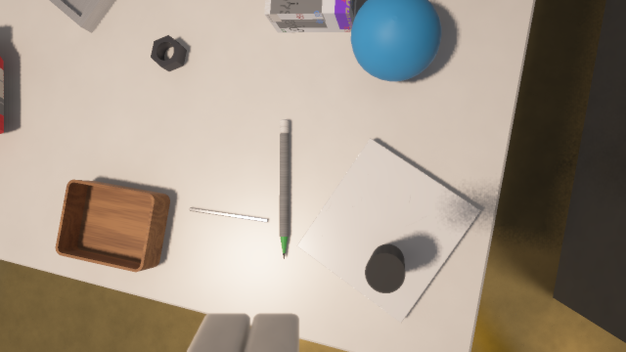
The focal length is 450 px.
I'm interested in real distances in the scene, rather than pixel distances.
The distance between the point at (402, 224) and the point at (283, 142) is 4.7 inches.
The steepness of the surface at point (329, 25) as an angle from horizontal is 90°.
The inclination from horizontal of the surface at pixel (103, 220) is 0°.
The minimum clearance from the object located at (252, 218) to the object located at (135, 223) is 0.8 inches.
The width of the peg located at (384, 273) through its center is 1.0 inches.
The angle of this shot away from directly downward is 12°.
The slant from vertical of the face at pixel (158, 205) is 0°.
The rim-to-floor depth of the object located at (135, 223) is 0.9 inches.
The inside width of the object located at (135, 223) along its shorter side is 2.4 inches.
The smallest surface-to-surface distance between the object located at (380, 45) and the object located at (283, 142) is 3.0 inches.
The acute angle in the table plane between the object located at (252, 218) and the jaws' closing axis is 7°.
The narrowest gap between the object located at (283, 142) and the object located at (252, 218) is 0.4 inches.
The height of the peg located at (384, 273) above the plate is 2.5 inches.
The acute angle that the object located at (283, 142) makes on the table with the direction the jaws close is 89°.
